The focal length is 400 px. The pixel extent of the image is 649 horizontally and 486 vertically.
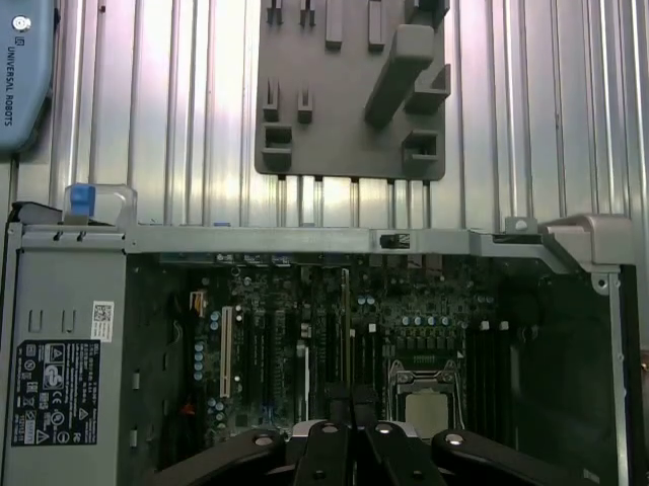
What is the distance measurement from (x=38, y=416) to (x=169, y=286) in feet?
0.42

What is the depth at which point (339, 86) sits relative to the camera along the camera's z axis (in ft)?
1.44

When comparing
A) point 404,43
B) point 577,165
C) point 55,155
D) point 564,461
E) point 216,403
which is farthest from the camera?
point 577,165

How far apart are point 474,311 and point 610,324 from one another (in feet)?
0.49

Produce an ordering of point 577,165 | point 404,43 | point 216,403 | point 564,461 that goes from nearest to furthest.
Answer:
point 404,43 < point 564,461 < point 216,403 < point 577,165

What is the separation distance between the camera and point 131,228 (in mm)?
252

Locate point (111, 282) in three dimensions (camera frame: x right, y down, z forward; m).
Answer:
(-0.134, 0.022, 0.253)

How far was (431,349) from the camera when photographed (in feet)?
1.34

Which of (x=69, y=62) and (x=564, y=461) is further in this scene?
(x=69, y=62)

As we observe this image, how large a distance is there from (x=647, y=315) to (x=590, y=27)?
34.3cm

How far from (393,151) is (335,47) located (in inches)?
5.24

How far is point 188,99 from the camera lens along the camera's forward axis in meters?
0.43

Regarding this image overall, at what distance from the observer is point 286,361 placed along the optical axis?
0.40 m

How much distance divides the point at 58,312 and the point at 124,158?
22.7cm

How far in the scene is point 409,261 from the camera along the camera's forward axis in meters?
0.39

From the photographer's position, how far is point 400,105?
1.325 ft

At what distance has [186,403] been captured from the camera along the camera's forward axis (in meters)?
0.36

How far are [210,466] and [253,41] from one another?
17.88 inches

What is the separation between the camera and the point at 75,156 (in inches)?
16.60

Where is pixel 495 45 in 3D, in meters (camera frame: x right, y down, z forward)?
(0.202, -0.239, 0.465)

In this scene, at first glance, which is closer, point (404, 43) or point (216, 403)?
point (404, 43)

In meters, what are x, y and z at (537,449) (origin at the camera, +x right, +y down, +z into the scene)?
(0.198, 0.185, 0.366)
